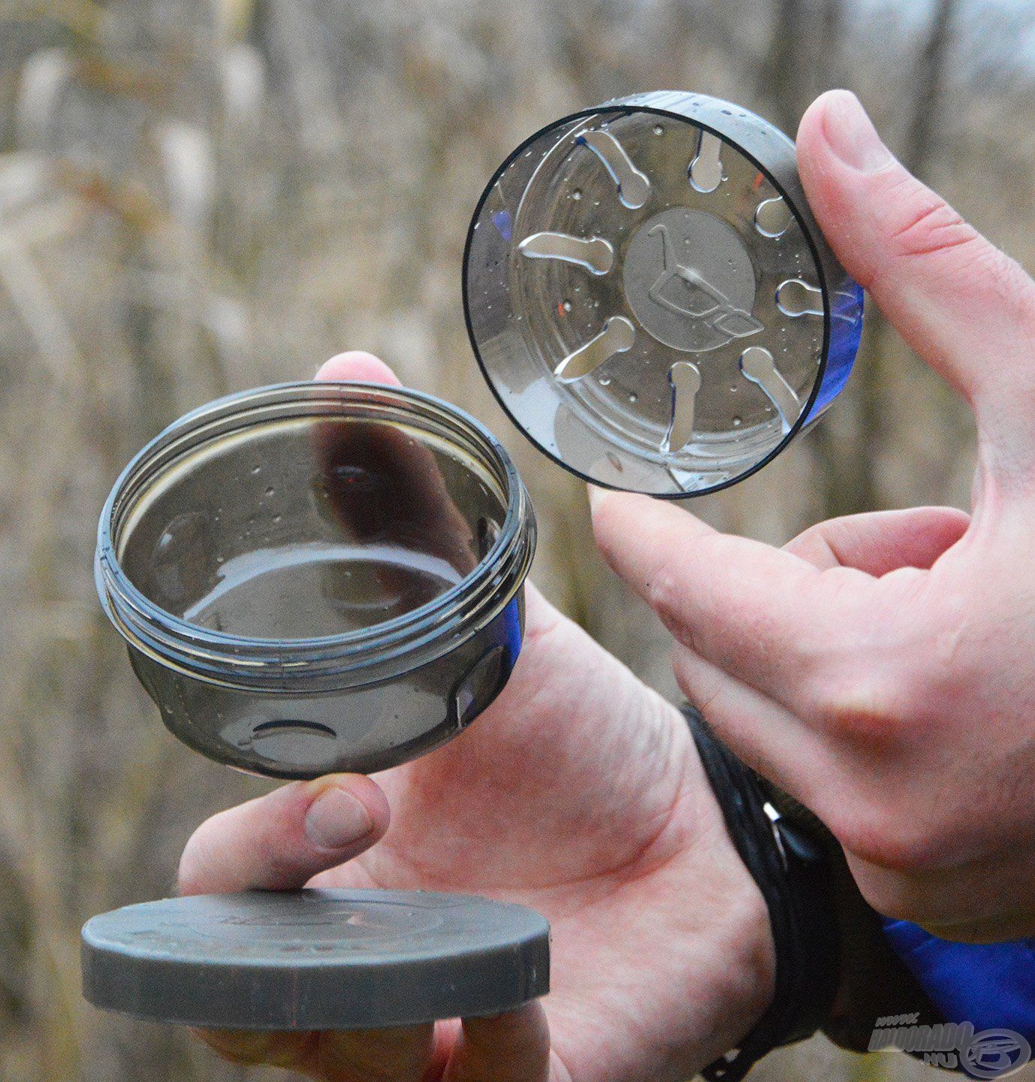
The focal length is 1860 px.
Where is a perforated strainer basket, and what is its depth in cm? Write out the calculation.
Location: (659, 293)
Edge pixels: (565, 118), (749, 472)
Size in pixels = √((749 − 565)² + (472 − 118)²) = 399 px
Physical size ≈ 8.4 cm
Depth = focal length × physical size / size in pixels = 1860 × 8.4 / 399 = 39.2 cm
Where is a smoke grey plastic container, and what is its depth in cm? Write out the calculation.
Location: (319, 573)
Edge pixels: (102, 593), (530, 557)
Size in pixels = √((530 − 102)² + (593 − 557)²) = 430 px
Physical size ≈ 9.2 cm
Depth = focal length × physical size / size in pixels = 1860 × 9.2 / 430 = 39.8 cm
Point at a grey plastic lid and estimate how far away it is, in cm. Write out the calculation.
Location: (316, 958)
Edge pixels: (82, 964), (546, 954)
Size in pixels = √((546 − 82)² + (964 − 954)²) = 464 px
Physical size ≈ 7.8 cm
Depth = focal length × physical size / size in pixels = 1860 × 7.8 / 464 = 31.3 cm
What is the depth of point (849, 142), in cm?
34.7
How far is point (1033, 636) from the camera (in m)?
0.326
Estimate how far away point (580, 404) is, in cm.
40.7
